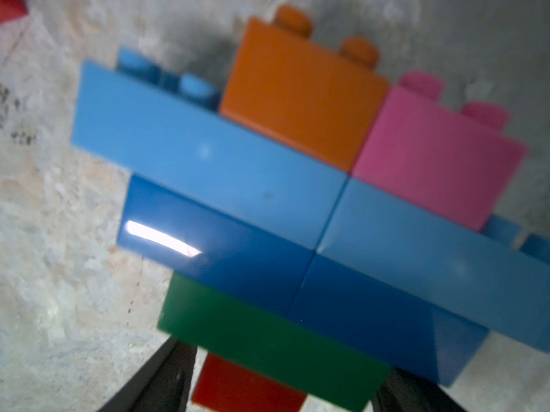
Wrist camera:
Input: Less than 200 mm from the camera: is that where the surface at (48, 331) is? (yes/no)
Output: Yes
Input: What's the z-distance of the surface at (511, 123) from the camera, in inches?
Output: About 3.1 in
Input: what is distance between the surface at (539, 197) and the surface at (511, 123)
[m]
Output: About 0.028 m
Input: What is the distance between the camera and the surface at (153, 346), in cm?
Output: About 10.8 cm
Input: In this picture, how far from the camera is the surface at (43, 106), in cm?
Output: About 8.5 cm
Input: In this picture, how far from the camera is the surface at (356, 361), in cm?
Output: About 6.7 cm
